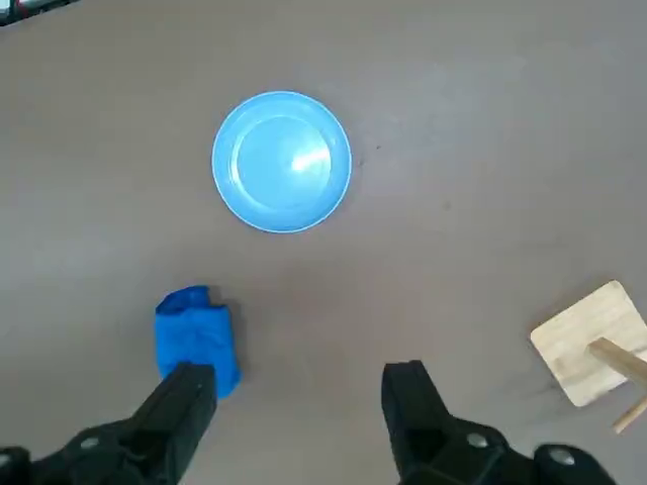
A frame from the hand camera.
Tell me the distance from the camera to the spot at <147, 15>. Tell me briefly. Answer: About 542 mm from the camera.
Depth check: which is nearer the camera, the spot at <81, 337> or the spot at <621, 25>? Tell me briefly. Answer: Closer: the spot at <621, 25>
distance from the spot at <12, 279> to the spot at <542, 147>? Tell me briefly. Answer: Looks like 834 mm.
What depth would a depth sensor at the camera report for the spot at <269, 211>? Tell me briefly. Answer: 577 mm.
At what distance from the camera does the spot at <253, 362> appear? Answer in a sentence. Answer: The camera is 629 mm from the spot at <253, 362>.
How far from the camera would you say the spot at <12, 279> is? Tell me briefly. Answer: 607 mm, roughly.
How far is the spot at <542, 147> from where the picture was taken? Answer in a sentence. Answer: That's 570 mm.
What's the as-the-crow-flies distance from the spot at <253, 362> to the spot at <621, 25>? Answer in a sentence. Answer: It comes to 728 mm.
